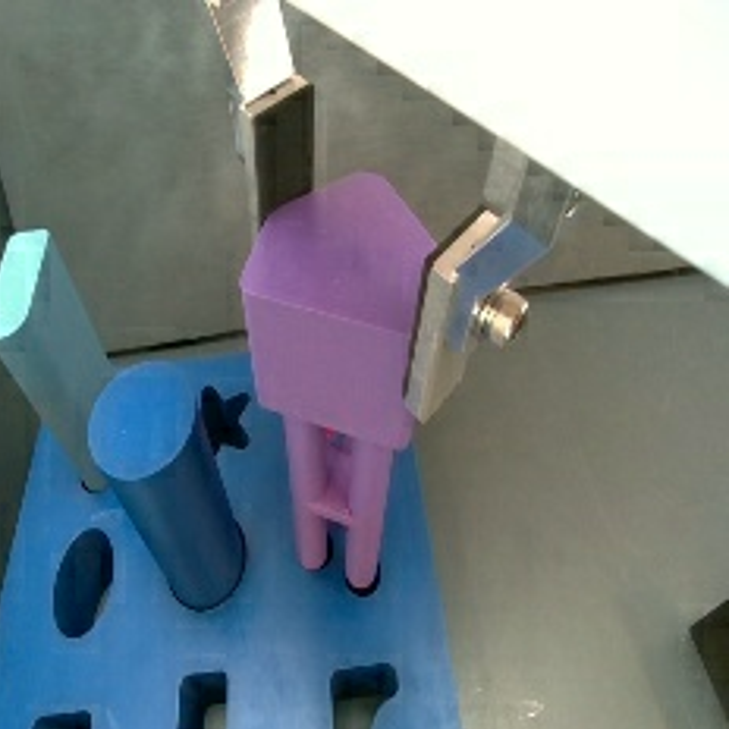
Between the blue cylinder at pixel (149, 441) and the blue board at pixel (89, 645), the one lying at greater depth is the blue board.
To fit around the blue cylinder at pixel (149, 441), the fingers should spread 0.040 meters.
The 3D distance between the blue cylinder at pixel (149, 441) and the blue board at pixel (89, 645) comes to 0.120 meters.
